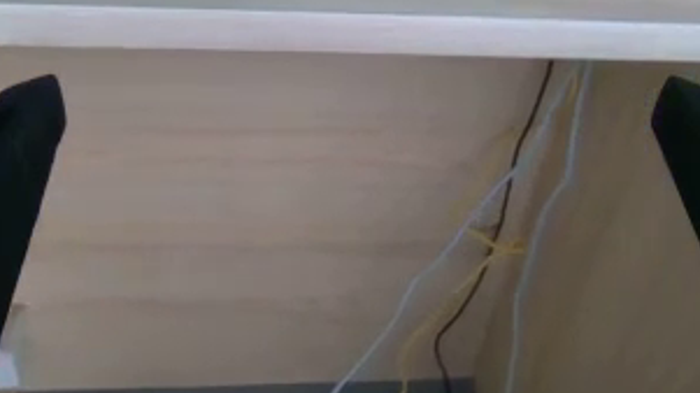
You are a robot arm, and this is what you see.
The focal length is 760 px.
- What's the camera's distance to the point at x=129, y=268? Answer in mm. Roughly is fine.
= 1068
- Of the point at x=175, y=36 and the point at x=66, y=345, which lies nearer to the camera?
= point at x=175, y=36
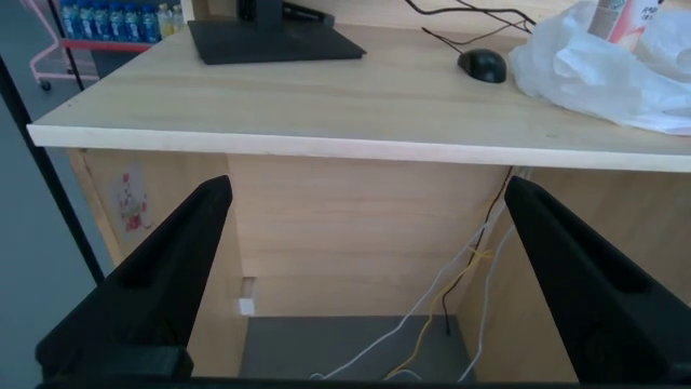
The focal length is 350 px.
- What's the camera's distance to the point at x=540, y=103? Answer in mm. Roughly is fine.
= 430
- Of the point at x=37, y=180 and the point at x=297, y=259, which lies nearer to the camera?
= point at x=297, y=259
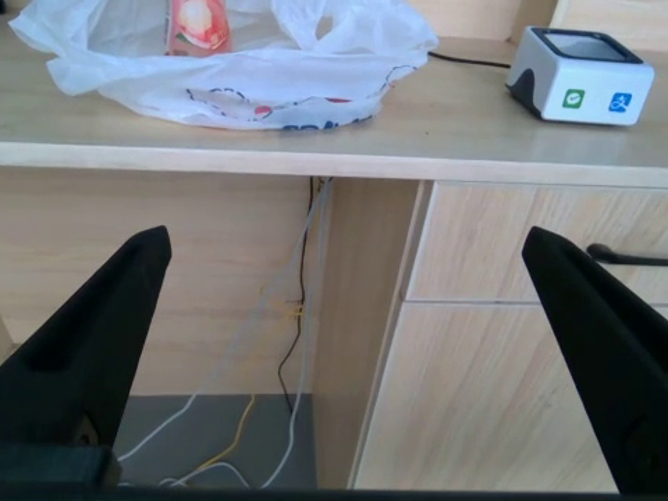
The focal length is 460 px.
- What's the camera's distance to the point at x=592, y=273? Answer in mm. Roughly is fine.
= 113
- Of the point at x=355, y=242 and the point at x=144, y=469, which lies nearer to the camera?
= point at x=355, y=242
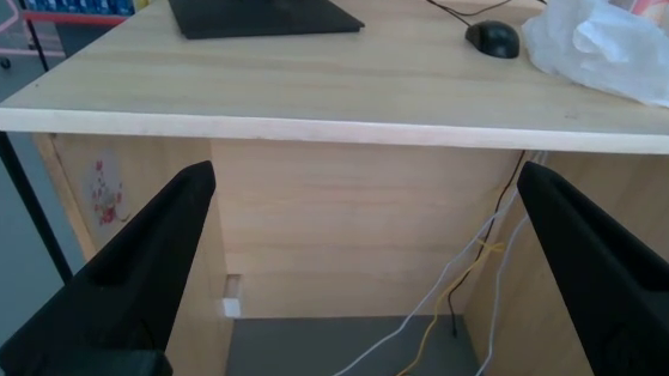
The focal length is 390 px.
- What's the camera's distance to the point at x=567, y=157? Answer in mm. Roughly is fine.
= 807
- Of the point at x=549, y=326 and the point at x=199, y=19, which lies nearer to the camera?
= point at x=199, y=19
